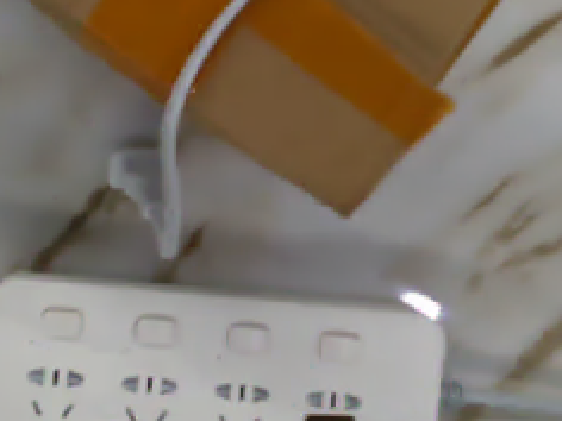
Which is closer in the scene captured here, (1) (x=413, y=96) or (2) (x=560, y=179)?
(1) (x=413, y=96)

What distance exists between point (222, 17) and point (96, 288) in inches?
6.70

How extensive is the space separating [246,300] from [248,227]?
0.139ft

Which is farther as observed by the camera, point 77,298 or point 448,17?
point 77,298

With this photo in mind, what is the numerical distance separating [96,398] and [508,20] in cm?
26.6

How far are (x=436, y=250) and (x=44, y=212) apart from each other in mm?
191

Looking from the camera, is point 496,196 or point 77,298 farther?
point 496,196

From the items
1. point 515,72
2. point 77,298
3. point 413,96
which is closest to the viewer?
point 413,96

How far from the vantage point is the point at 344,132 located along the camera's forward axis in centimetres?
37.2

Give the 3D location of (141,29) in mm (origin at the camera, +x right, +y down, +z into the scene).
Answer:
(-48, -63, 369)

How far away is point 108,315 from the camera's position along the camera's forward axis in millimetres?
484

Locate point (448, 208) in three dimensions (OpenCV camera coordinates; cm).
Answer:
(8.2, -0.1, 53.0)

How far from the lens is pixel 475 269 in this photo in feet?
1.751

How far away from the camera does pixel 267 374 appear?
49.4cm

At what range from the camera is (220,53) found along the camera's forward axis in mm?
369

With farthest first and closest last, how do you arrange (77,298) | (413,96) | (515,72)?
1. (515,72)
2. (77,298)
3. (413,96)

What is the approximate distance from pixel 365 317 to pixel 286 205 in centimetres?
6.6

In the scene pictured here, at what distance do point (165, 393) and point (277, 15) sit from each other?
20.2cm

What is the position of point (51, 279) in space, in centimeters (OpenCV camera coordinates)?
(-10.3, 3.1, 48.2)

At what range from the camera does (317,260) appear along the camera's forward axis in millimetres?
524

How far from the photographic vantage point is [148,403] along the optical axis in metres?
0.489

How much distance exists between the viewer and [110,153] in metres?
0.510

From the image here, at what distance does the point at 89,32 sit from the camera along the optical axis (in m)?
0.373
